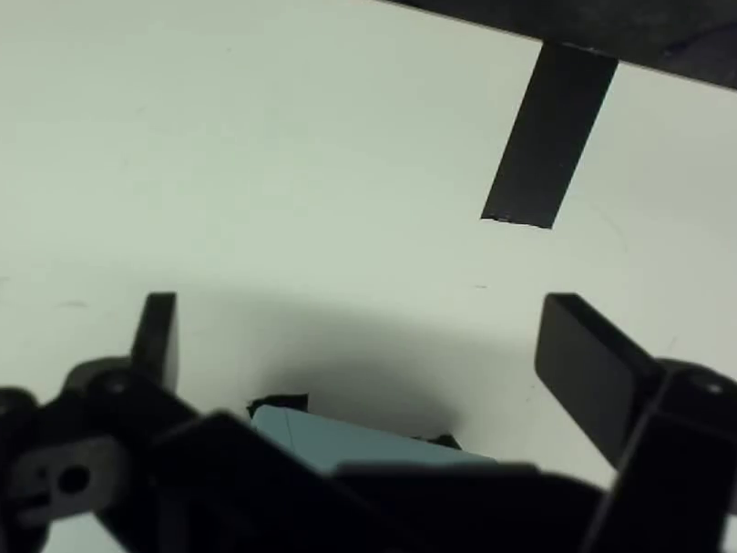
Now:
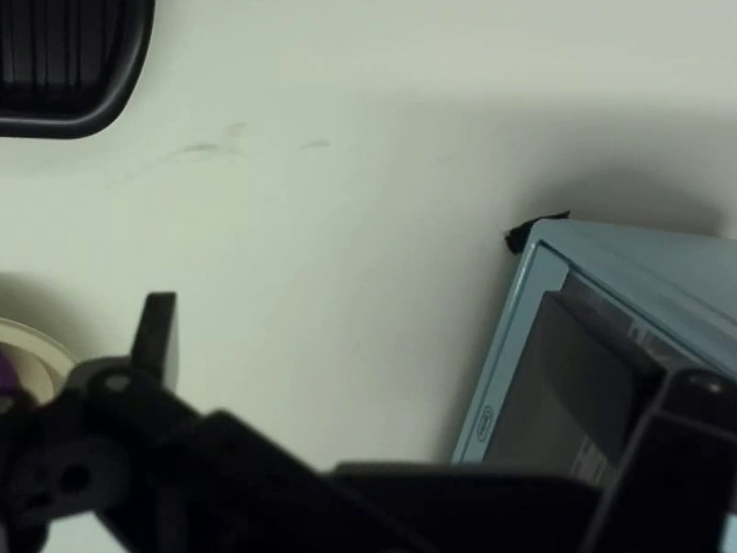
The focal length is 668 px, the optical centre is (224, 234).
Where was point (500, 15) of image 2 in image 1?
[250, 224]
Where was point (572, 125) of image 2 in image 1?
[315, 322]
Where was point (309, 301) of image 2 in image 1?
hidden
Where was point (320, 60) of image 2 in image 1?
[80, 237]
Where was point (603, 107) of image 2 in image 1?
[345, 312]
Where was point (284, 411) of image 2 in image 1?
hidden
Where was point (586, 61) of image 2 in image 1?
[329, 272]
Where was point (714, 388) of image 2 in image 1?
on the gripper
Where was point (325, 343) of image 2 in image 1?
hidden
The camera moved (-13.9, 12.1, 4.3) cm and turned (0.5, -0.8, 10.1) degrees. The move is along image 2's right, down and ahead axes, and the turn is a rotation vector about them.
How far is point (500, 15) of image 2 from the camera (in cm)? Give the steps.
Match in image 1: (250, 224)
Lens distortion: small
With the camera's turn undone = (250, 224) rotated by (-0.5, 0.8, -10.1) degrees = (258, 225)
Disparity in x = 258 − 500 = -242 px
Pixels from centre = 258 − 224 = 34 px
Depth = (focal length × move right − pixels from centre × move ahead) / disparity = (668 × (-13.9) − 34 × 4.3) / (-242) = (-9285.2 − 146.2) / (-242) = -9431.4 / (-242) = 39.0 cm
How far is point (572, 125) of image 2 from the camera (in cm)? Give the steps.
Match in image 1: (315, 322)
Lens distortion: small
With the camera's turn undone = (315, 322) rotated by (-0.5, 0.8, -10.1) degrees = (339, 310)
Disparity in x = 339 − 572 = -233 px
Pixels from centre = 339 − 224 = 115 px
Depth = (focal length × move right − pixels from centre × move ahead) / disparity = (668 × (-13.9) − 115 × 4.3) / (-233) = (-9285.2 − 494.5) / (-233) = -9779.7 / (-233) = 42.0 cm
